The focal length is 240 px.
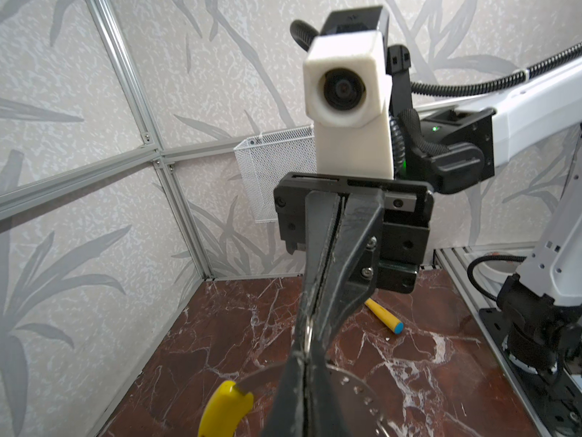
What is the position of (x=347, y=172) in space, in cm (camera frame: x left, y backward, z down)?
(-3.9, -16.4, -2.9)

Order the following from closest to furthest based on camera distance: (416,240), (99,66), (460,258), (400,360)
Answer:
1. (416,240)
2. (400,360)
3. (99,66)
4. (460,258)

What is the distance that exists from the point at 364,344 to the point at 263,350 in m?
0.21

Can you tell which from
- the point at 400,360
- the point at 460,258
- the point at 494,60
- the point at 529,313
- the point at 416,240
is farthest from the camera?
the point at 460,258

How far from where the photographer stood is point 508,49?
47.3cm

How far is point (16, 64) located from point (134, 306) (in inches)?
18.60

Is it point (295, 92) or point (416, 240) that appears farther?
point (295, 92)

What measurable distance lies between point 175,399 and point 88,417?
16.2 centimetres

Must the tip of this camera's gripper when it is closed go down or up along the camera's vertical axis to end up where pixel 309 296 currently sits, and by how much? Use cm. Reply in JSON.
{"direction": "up", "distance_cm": 1.8}

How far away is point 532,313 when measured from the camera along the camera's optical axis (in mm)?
326

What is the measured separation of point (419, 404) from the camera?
38.1 cm

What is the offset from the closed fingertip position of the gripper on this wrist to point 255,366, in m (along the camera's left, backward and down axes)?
(0.075, -0.408, 0.229)

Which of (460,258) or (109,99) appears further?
(460,258)

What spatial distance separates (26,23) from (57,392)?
0.60m

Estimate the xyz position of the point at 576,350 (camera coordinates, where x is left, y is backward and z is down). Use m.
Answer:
(-0.484, -0.382, 0.208)

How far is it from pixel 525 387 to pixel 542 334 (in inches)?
3.85

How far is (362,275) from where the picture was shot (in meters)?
0.15

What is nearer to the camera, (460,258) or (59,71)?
(59,71)

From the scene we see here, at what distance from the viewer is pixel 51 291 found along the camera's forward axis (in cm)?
45.8

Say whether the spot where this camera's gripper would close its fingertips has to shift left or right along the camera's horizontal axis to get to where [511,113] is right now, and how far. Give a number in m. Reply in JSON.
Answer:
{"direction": "right", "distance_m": 0.190}

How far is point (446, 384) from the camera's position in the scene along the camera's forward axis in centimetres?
39.5

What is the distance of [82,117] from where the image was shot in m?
0.53

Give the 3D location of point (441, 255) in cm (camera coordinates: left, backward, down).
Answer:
(-42.1, -65.8, 9.7)

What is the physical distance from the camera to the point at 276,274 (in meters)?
0.75

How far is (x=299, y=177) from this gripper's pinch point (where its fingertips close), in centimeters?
10.9

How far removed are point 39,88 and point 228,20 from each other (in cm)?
37.4

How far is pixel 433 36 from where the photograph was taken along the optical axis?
1.598 feet
